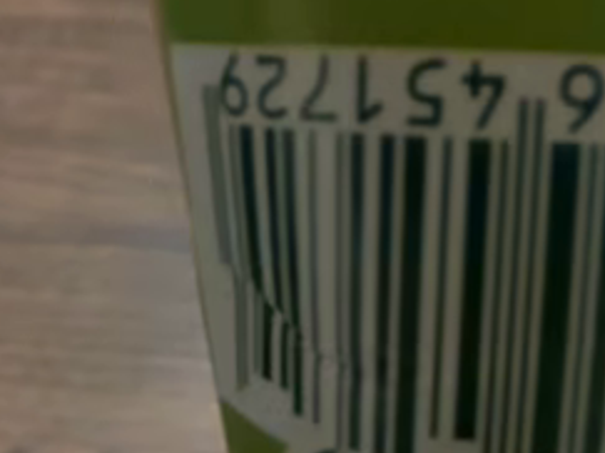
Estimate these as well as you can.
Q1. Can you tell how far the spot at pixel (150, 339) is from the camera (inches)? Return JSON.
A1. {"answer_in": 10.6}

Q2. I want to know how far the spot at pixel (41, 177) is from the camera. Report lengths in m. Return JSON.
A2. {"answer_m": 0.248}

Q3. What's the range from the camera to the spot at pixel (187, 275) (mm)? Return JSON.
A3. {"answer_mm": 257}

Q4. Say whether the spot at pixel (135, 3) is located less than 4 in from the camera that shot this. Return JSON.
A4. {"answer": false}

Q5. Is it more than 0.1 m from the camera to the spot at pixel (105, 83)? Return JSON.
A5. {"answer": true}

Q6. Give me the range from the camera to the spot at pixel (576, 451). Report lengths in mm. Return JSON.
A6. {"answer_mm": 56}

